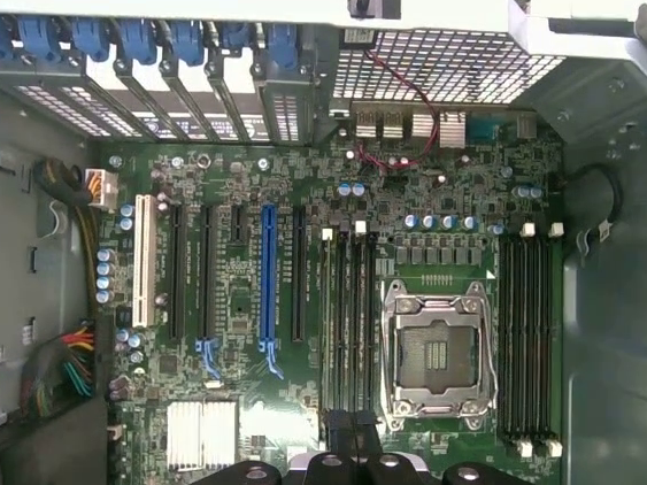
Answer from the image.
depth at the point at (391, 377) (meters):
0.307
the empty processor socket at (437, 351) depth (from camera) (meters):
0.308
